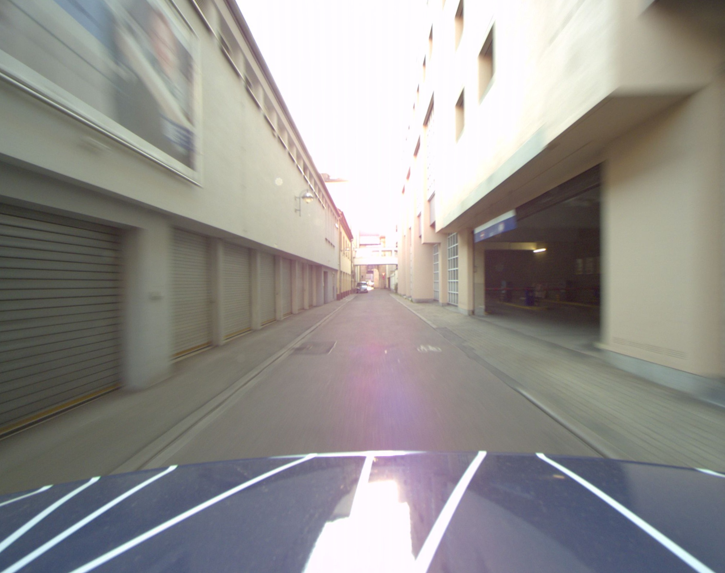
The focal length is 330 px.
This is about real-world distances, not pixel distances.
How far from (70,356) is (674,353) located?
292 inches

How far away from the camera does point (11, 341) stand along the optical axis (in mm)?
3433

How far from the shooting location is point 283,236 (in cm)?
1146

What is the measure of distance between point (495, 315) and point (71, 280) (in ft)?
45.5

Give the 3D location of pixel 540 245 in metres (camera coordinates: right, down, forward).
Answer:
(12.39, -2.86, 22.54)

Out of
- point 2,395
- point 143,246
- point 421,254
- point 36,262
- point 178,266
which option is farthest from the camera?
point 421,254

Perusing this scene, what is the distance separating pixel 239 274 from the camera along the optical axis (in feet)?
32.3

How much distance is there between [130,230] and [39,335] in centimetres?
163

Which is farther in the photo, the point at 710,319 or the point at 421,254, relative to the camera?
the point at 421,254

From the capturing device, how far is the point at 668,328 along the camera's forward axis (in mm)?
4113

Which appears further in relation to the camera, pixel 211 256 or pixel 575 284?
pixel 575 284

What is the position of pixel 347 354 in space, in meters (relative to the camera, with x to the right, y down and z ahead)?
(-0.36, 1.61, 7.79)

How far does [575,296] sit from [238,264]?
59.8 feet

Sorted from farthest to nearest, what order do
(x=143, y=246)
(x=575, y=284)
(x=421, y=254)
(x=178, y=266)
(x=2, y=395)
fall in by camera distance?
1. (x=421, y=254)
2. (x=575, y=284)
3. (x=178, y=266)
4. (x=143, y=246)
5. (x=2, y=395)

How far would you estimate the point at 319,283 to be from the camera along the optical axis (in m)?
21.4

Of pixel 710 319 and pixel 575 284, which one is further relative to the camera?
pixel 575 284

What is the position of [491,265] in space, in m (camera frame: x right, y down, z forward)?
(11.07, -1.80, 27.91)

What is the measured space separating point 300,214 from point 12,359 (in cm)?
1119

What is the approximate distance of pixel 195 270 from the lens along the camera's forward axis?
25.4ft

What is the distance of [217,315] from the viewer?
7913 millimetres

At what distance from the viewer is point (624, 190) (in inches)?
191

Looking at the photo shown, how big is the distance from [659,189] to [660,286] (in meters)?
1.28

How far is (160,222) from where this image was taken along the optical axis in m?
5.11
